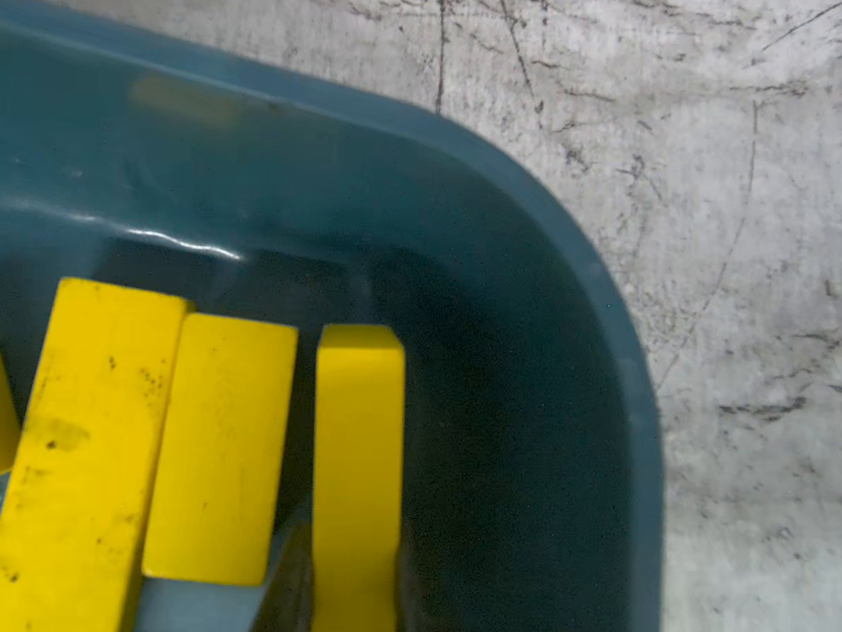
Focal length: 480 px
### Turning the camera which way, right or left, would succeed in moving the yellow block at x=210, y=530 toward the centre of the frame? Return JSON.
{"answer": "left"}

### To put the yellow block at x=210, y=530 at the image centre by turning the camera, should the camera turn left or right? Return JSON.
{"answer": "left"}

